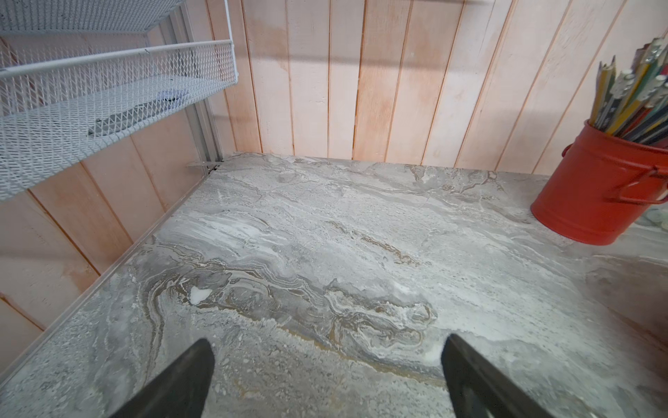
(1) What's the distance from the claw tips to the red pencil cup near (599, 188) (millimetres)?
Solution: about 355 millimetres
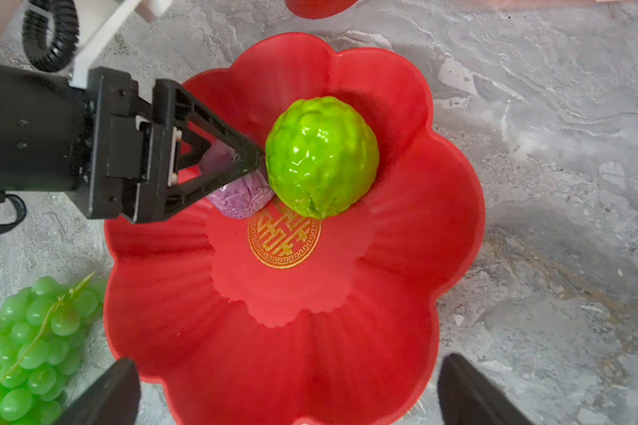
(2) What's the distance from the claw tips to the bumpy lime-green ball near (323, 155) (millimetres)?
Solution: about 124 millimetres
